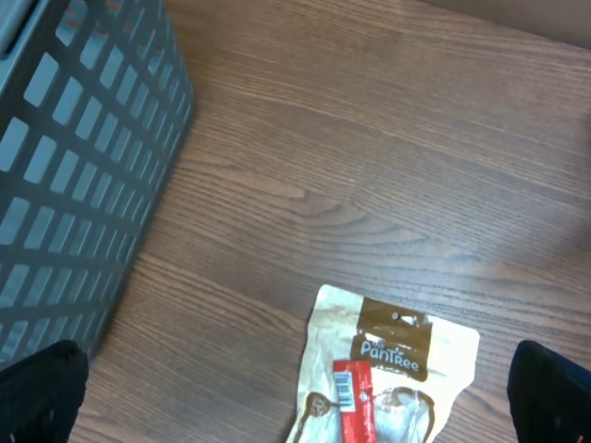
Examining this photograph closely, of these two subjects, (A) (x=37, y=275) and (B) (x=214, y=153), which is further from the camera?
(B) (x=214, y=153)

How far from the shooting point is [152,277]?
0.412m

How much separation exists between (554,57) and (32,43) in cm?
48.2

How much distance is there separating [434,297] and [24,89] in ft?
1.181

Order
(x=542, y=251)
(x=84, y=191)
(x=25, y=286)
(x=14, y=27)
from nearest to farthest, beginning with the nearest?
(x=14, y=27) → (x=25, y=286) → (x=84, y=191) → (x=542, y=251)

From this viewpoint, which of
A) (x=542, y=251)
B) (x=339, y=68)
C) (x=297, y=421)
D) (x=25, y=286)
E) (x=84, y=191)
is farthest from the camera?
(x=339, y=68)

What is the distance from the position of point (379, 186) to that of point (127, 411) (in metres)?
0.339

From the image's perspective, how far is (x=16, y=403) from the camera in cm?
7.0

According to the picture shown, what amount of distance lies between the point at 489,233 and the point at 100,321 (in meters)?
0.386

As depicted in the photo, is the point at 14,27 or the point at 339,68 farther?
the point at 339,68

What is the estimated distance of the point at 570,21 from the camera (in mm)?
409

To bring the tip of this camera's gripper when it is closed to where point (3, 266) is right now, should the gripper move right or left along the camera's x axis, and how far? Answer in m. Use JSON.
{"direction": "left", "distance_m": 0.156}

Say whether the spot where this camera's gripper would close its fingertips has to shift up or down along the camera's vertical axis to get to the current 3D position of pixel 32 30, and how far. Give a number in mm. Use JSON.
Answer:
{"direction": "up", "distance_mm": 111}

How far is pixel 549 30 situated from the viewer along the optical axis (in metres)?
0.426

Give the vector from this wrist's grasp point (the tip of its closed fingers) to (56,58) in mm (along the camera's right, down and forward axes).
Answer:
(-117, -115, 101)

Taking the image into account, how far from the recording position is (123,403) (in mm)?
391

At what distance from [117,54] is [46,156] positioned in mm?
84

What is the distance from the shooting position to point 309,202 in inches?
16.40

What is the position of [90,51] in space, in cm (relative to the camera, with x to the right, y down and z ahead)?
(-11.7, -9.7, 22.6)

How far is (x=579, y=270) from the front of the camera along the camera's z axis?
0.387m

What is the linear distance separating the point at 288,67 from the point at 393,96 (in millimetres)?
120

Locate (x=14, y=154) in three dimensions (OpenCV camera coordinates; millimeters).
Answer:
(-143, -34, 200)

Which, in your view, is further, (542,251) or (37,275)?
(542,251)

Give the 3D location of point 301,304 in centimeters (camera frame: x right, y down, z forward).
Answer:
(0.5, 8.3, 39.8)

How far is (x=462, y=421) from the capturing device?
0.369 metres

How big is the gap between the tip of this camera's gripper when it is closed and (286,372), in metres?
0.312

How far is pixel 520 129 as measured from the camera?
16.41 inches
